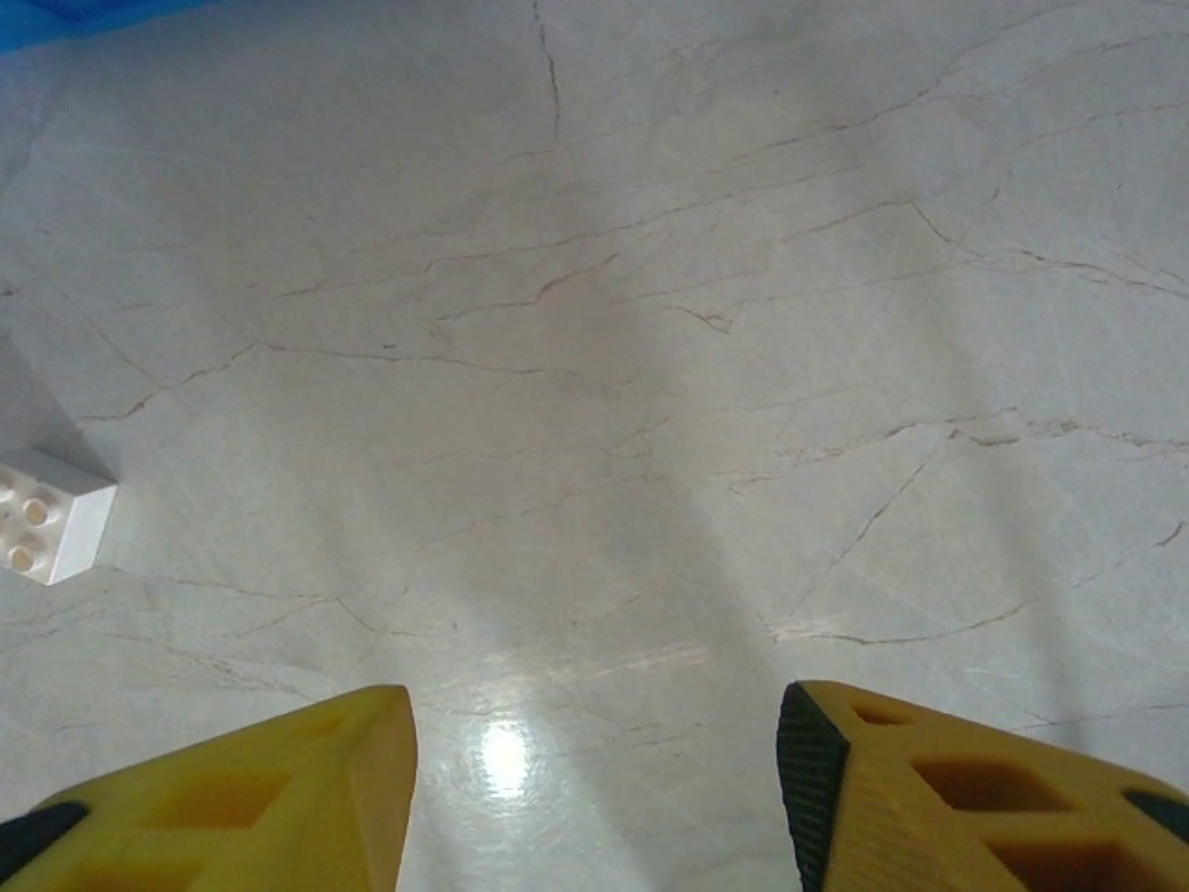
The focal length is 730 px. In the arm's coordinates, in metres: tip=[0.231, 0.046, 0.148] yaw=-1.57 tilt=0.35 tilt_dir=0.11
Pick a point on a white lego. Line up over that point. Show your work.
White lego: pixel (47, 517)
Where the gripper would land: (612, 511)
Error right in the image ≈ -0.170 m
Error up in the image ≈ 0.003 m
Image right, in the arm's axes = (cos(yaw), sin(yaw)) = (cos(-1.57), sin(-1.57)) = (0.001, -1.000)
Image up, in the arm's axes = (-sin(yaw), cos(yaw)) = (1.000, 0.001)
Move = error right × image right + error up × image up = -0.170 × (0.001, -1.000) + 0.003 × (1.000, 0.001) = (0.003, 0.170) m
Goal = tip + move = (0.231, 0.046) + (0.003, 0.170) = (0.234, 0.216) m
Length of the move = √(0.003² + 0.170²) = 0.170 m
Lined up to begin with (within 0.02 m)? 0.170 ≥ 0.02, so no
